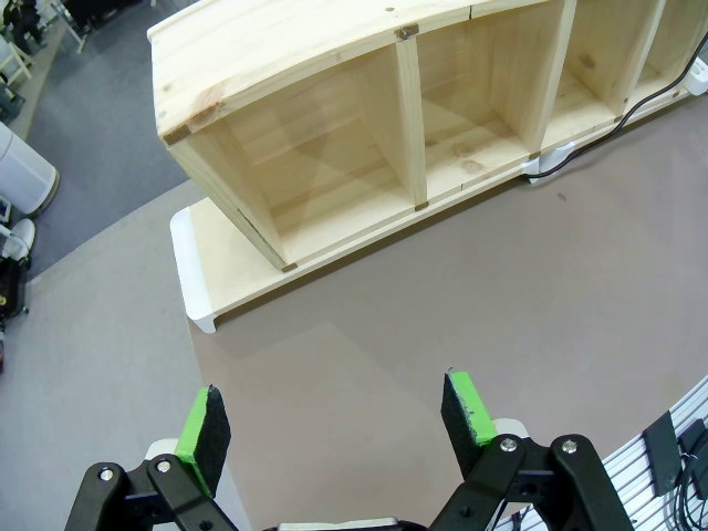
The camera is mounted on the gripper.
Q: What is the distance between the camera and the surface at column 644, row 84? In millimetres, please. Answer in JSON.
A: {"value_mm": 523}
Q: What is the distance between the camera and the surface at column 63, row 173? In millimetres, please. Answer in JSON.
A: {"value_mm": 1717}
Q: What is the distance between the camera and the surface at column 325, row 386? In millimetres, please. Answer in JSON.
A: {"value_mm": 518}
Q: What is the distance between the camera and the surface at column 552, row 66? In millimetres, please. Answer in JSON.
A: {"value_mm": 365}
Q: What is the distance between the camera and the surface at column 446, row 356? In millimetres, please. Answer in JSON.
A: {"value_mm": 503}
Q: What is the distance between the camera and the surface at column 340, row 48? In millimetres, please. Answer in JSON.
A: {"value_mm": 272}
